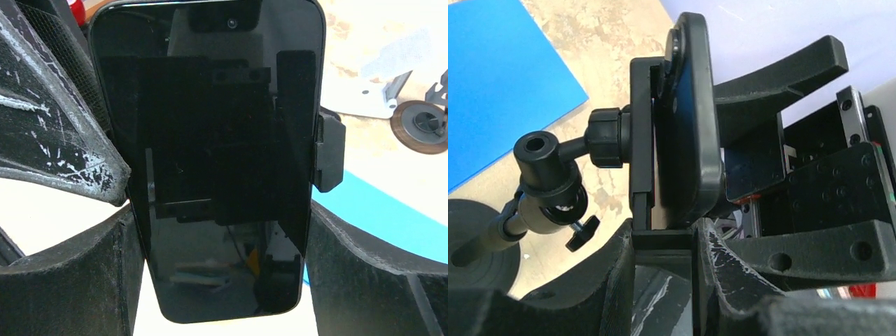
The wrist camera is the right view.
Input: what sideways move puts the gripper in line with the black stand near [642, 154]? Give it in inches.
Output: 0.5 in to the left
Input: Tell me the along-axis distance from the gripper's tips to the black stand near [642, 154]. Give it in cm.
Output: 2.0 cm
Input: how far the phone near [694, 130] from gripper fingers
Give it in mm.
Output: 52 mm
